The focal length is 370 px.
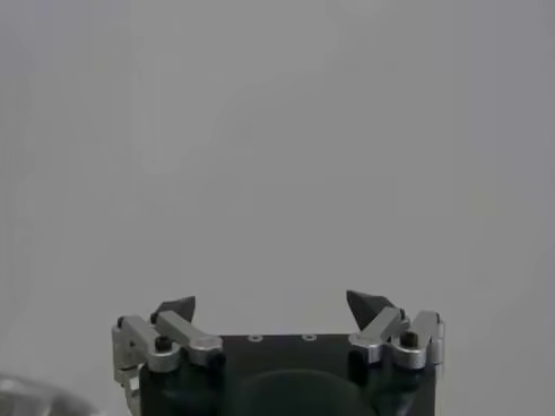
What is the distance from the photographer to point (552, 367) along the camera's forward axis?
0.378 meters

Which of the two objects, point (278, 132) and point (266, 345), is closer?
point (266, 345)

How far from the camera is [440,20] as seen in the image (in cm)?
42.6

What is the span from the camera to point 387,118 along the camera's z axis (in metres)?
0.434

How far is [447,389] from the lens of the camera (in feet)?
1.280

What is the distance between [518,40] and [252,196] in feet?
1.097

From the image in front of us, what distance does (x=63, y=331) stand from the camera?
402mm

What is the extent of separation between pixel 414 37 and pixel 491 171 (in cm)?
17.0

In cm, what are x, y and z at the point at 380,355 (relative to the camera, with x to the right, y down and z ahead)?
(4.1, 6.0, 15.2)

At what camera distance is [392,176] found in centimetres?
44.1

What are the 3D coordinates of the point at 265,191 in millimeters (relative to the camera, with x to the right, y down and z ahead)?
(-15, -19, 429)

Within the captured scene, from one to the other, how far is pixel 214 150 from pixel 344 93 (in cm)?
16.1

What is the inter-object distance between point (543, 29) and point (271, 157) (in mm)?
319

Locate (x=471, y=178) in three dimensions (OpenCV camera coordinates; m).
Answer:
(0.213, -0.033, 0.421)

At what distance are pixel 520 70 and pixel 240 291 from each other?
0.391 metres

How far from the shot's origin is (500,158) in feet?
1.363

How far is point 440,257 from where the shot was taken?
16.45 inches

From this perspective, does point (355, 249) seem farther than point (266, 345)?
Yes

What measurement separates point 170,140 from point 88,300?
20.2 cm

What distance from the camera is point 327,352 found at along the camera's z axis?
15.4 cm

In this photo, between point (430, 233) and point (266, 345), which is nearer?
point (266, 345)
